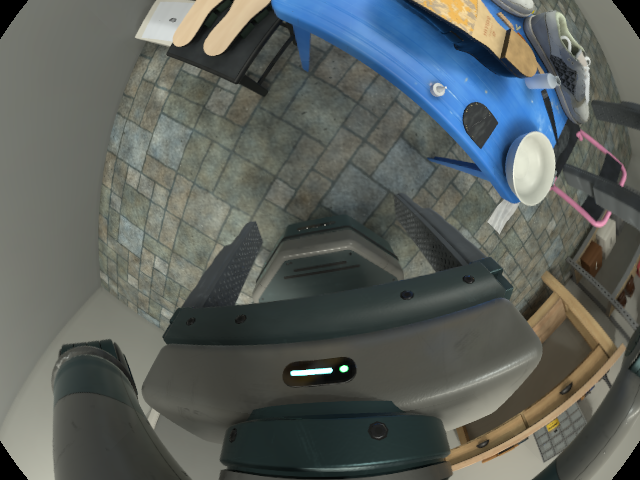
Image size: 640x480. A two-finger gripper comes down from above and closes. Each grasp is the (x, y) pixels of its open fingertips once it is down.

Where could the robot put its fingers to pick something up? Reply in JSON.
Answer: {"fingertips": [[432, 77], [441, 102]]}

